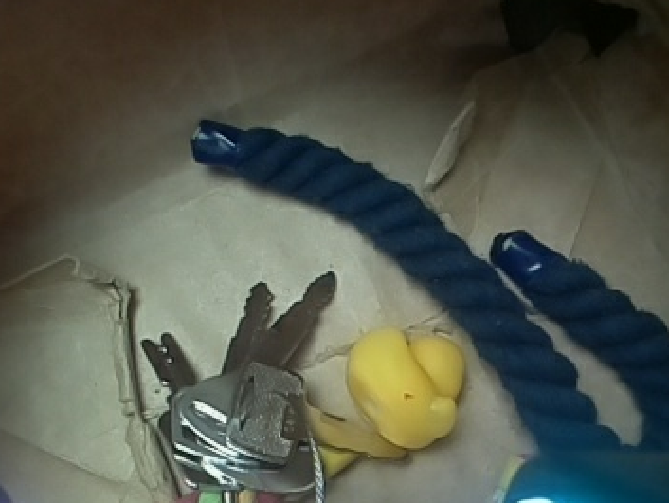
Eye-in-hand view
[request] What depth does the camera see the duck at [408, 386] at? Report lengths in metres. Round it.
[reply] 0.15 metres
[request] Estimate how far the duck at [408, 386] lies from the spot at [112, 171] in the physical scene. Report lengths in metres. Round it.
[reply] 0.11 metres
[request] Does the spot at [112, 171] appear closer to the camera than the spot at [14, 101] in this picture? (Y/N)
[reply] N
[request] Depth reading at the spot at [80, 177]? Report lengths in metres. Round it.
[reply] 0.19 metres
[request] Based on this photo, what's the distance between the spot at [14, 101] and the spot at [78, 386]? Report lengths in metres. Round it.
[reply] 0.08 metres
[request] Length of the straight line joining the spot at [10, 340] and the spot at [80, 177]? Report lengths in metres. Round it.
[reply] 0.05 metres
